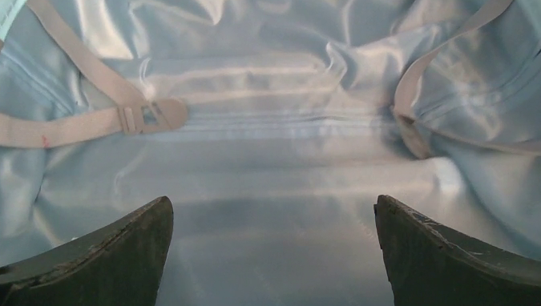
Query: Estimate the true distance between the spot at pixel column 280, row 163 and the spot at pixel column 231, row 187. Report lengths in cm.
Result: 5.0 centimetres
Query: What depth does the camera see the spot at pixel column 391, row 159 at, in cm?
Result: 29.7 centimetres
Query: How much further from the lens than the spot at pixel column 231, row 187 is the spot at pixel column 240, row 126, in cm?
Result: 4.6 centimetres
